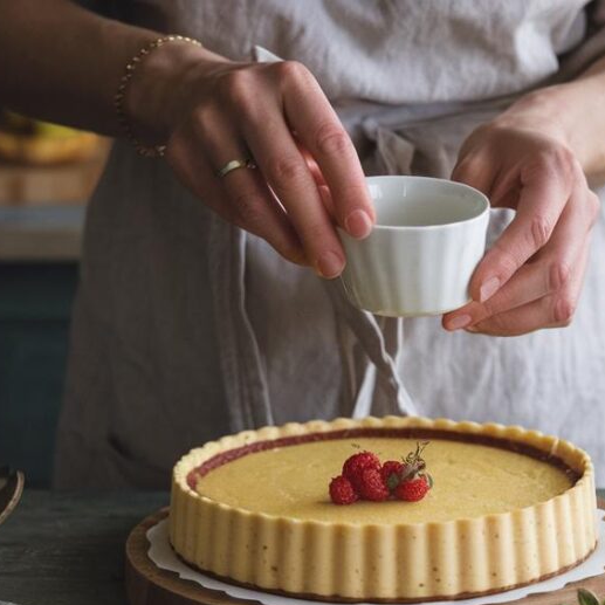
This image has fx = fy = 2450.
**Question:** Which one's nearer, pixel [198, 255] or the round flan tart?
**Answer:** The round flan tart.

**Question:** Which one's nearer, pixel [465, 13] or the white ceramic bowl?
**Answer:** The white ceramic bowl.

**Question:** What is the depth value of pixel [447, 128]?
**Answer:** 1.60 meters.

